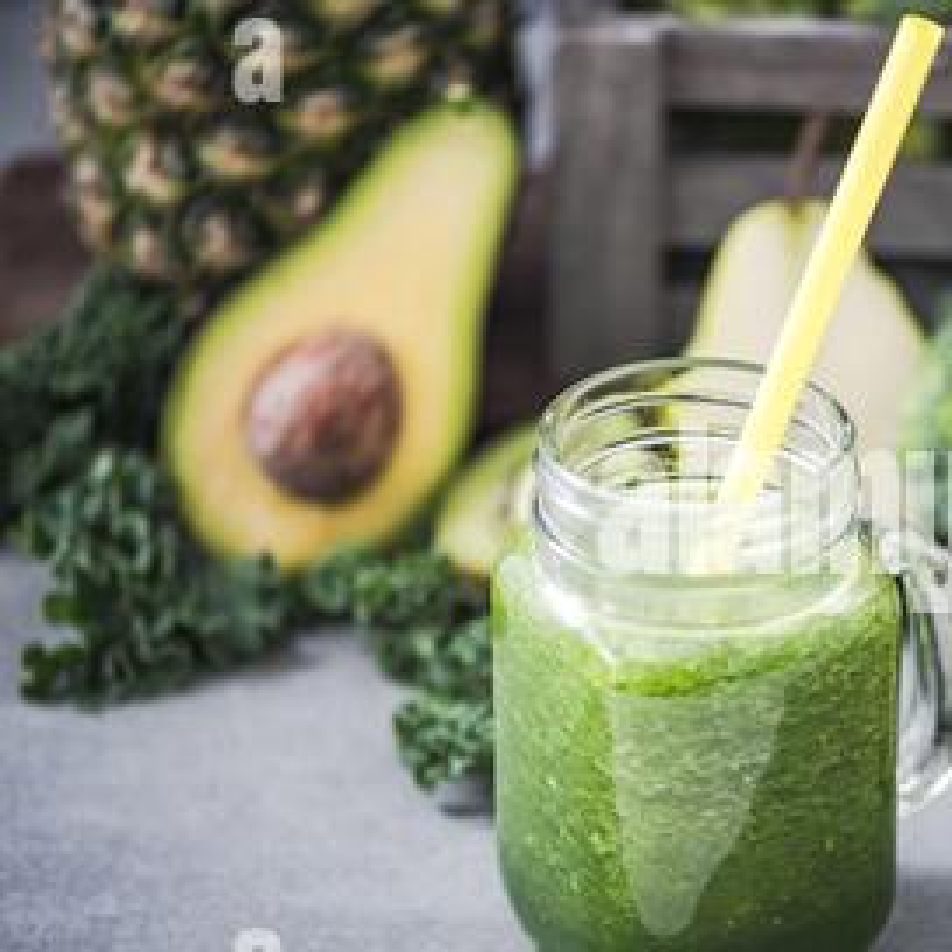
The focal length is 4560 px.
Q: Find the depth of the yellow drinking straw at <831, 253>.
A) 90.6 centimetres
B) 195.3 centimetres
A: A
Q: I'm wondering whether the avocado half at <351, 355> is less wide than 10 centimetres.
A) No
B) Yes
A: B
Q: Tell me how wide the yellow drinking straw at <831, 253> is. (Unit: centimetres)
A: 0.8 centimetres
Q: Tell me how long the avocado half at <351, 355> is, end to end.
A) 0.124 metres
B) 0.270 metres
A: A
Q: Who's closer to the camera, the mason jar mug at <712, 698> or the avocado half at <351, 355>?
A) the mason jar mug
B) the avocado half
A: A
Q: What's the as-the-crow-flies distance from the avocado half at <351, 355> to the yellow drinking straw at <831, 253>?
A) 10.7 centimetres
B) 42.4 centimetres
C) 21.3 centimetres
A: C
